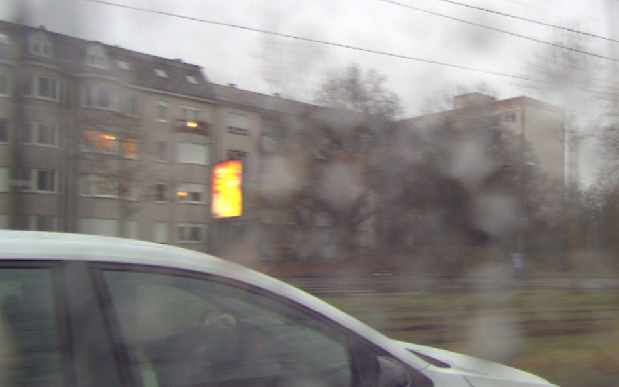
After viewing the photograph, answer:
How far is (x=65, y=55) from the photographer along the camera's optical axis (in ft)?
15.5

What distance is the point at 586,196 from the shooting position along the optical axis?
141 ft

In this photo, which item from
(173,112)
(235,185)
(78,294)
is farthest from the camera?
(173,112)

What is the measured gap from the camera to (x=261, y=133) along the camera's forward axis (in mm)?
54494

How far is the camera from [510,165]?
39433 millimetres

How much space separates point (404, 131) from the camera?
32.9 metres

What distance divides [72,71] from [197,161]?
149 ft

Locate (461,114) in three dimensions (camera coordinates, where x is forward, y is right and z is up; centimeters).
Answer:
(3461, 825, 410)

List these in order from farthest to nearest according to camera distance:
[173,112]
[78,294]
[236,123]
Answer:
1. [236,123]
2. [173,112]
3. [78,294]

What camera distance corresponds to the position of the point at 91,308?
2.06 metres

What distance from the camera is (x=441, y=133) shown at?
35.0m

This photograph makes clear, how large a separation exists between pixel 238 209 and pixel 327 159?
6764 millimetres

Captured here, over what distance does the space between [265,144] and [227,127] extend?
3.63m

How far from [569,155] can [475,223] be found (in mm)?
24214

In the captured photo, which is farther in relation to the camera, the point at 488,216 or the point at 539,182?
the point at 488,216

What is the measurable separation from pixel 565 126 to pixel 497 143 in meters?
14.5

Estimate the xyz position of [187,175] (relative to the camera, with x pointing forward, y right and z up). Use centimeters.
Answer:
(4956, -904, 124)

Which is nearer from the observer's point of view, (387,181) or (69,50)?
(69,50)

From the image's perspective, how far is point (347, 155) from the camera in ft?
116

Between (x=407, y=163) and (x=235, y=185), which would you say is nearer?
(x=235, y=185)

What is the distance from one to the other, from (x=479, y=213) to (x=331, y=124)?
45.6 ft

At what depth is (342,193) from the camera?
35.2m

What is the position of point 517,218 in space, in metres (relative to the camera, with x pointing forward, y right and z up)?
(35.77, 11.84, -1.33)
